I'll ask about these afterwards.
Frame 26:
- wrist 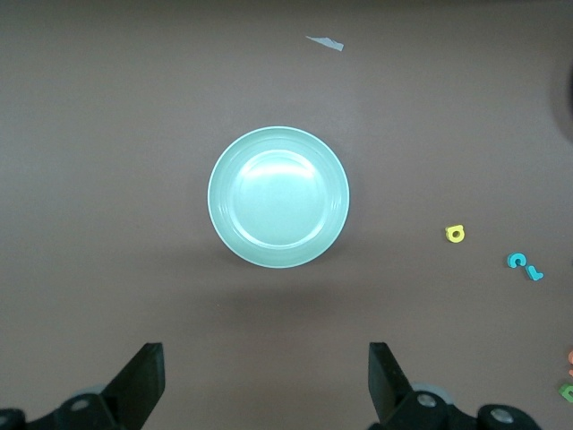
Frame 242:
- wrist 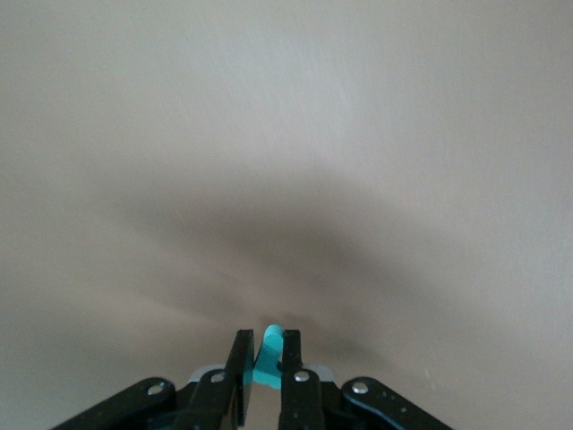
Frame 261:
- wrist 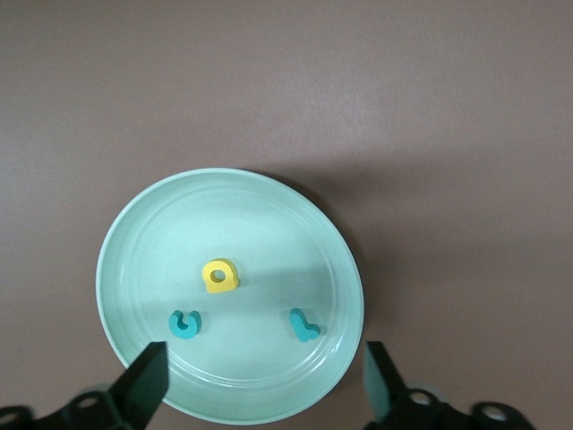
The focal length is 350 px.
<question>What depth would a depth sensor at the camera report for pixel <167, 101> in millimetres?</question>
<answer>~251 millimetres</answer>
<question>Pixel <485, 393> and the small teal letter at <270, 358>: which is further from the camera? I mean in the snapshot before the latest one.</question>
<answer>pixel <485, 393></answer>
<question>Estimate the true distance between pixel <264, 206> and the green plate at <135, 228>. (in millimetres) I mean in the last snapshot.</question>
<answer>~98 millimetres</answer>
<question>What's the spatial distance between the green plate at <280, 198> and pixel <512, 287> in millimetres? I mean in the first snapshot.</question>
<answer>~381 millimetres</answer>
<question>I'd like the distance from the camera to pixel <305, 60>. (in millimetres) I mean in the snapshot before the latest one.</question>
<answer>~169 millimetres</answer>
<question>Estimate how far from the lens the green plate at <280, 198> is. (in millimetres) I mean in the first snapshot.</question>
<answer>~504 millimetres</answer>
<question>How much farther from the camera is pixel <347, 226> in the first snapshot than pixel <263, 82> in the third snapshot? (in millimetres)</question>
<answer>276 millimetres</answer>
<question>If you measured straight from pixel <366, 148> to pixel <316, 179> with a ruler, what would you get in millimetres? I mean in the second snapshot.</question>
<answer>~30 millimetres</answer>
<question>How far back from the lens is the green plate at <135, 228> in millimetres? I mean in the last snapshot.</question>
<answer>~256 millimetres</answer>
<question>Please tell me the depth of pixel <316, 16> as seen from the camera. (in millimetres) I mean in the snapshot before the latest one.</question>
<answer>~165 millimetres</answer>
